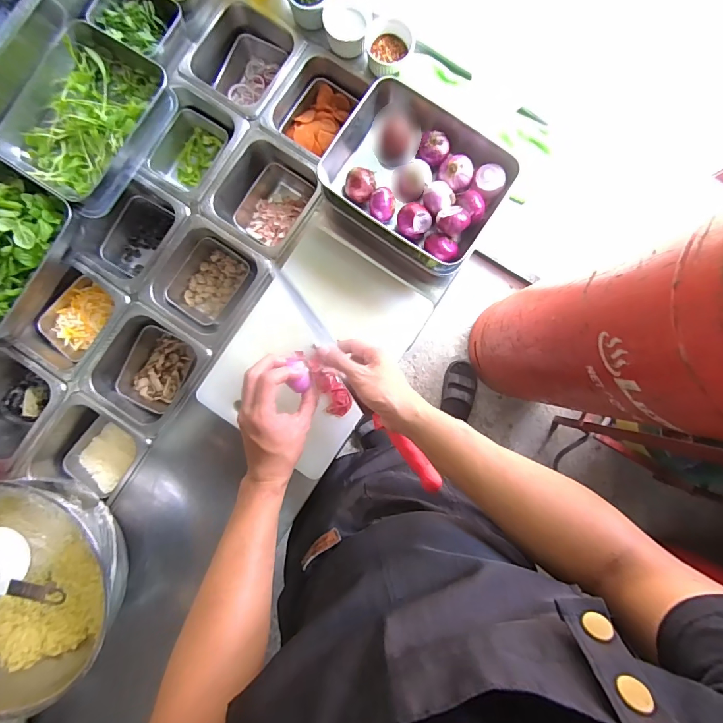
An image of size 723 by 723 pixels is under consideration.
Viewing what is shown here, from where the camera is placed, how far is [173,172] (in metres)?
0.74

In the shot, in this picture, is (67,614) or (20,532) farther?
(67,614)

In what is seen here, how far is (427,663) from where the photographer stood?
22.1 cm

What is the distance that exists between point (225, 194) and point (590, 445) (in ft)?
4.79

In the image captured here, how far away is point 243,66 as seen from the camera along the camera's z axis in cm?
72.9

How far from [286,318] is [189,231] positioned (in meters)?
0.22

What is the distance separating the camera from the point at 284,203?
2.378ft

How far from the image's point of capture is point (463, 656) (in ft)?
0.72

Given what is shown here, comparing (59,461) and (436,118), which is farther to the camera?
(59,461)

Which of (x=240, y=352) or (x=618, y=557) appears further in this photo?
(x=240, y=352)

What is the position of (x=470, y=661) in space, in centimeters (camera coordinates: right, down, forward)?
(5.9, 16.0, 21.3)

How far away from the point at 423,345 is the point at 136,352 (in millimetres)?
970

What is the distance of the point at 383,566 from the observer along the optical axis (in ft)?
1.17

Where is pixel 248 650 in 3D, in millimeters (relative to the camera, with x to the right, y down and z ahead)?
(-110, 281, 388)

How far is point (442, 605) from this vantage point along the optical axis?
0.29 metres

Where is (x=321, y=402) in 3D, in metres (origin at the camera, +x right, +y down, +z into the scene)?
(-0.063, 0.065, 0.626)

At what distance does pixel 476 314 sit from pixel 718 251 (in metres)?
1.00

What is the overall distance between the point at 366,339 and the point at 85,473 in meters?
0.58

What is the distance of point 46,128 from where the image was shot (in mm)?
612

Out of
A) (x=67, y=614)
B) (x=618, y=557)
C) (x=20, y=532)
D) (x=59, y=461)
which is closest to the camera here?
(x=618, y=557)

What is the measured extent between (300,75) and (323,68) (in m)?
0.04

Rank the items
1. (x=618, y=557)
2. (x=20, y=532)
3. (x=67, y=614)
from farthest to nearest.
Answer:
(x=67, y=614) > (x=20, y=532) > (x=618, y=557)

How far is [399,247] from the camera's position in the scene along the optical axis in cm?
58.5
